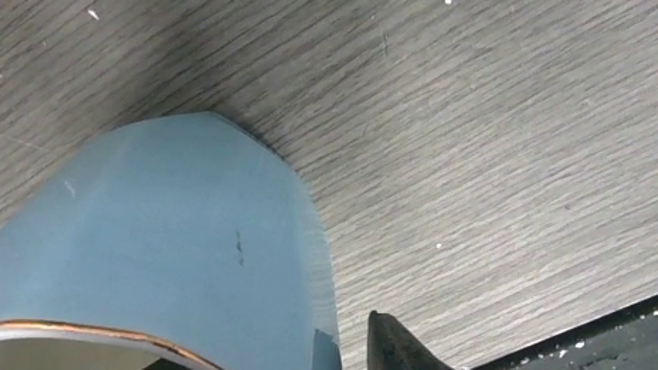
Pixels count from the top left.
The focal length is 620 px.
Q: Determine how far the end effector tips are from the light blue cup.
A: 6.1 cm
